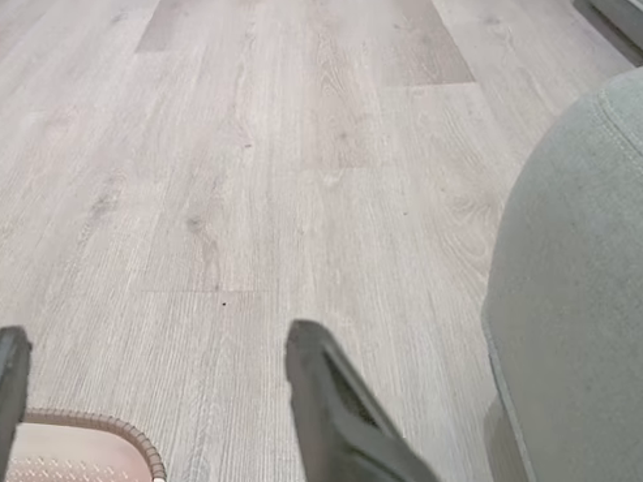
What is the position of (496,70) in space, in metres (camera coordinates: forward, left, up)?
(1.410, -0.333, 0.336)

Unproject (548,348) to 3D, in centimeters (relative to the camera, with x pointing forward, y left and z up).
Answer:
(48.7, -14.6, -7.2)

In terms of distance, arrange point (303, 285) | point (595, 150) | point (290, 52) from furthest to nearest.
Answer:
point (290, 52) → point (303, 285) → point (595, 150)

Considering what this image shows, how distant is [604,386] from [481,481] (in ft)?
0.861

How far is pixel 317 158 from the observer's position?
45.22 inches

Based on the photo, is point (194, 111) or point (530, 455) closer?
point (530, 455)

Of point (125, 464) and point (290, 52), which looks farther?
point (290, 52)

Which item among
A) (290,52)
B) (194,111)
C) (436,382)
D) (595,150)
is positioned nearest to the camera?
(595,150)

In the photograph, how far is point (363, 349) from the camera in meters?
0.786

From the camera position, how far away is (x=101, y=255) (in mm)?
922

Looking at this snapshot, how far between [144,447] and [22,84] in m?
1.278

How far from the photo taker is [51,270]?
0.894 meters

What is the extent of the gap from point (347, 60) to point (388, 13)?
0.307 metres

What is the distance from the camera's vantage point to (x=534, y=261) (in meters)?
0.518

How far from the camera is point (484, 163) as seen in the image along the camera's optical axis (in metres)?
1.120

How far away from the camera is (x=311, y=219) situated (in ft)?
3.289

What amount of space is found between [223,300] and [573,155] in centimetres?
47.5

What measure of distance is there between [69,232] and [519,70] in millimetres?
935

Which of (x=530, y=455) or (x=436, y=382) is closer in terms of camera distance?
(x=530, y=455)

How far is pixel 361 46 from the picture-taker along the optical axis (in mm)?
1552

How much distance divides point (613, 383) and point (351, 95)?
1015 millimetres

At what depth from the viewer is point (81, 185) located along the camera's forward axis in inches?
42.79

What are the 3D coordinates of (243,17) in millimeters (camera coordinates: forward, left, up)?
(1781, 211, 611)
